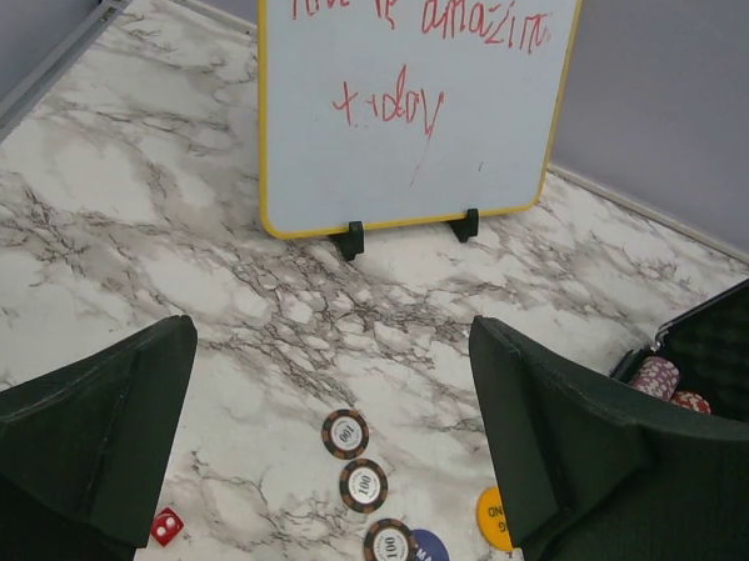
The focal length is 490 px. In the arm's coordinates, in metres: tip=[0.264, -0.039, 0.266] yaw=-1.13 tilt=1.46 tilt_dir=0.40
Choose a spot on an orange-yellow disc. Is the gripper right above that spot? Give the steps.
Orange-yellow disc: pixel (493, 517)
Spot straight below the gripper: (218, 477)
Gap right in the image: about 0.227 m
Gap up in the image: about -0.018 m
Image right, in the arm's axes = (cos(yaw), sin(yaw)) = (cos(-1.13), sin(-1.13)) = (0.427, -0.904)
Image up, in the arm's axes = (-sin(yaw), cos(yaw)) = (0.904, 0.427)
Move = gap right * image right + gap up * image up = 0.227 * (0.427, -0.904) + (-0.018) * (0.904, 0.427) = (0.081, -0.213) m
Target = tip + move = (0.264, -0.039) + (0.081, -0.213) = (0.345, -0.252) m
Length of the move = sqrt(0.081^2 + (-0.213)^2) = 0.228 m
Lined up (within 0.02 m)? 0.228 >= 0.02, so no
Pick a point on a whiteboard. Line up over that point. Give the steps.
Whiteboard: pixel (412, 86)
Spot straight below the gripper: (218, 477)
Gap right in the image: about 0.110 m
Gap up in the image: about 0.323 m
Image right, in the arm's axes = (cos(yaw), sin(yaw)) = (cos(-1.13), sin(-1.13)) = (0.427, -0.904)
Image up, in the arm's axes = (-sin(yaw), cos(yaw)) = (0.904, 0.427)
Move = gap right * image right + gap up * image up = 0.110 * (0.427, -0.904) + 0.323 * (0.904, 0.427) = (0.339, 0.038) m
Target = tip + move = (0.264, -0.039) + (0.339, 0.038) = (0.603, -0.001) m
Length of the move = sqrt(0.339^2 + 0.038^2) = 0.341 m
Lined up to begin with (within 0.02 m)? 0.341 >= 0.02, so no
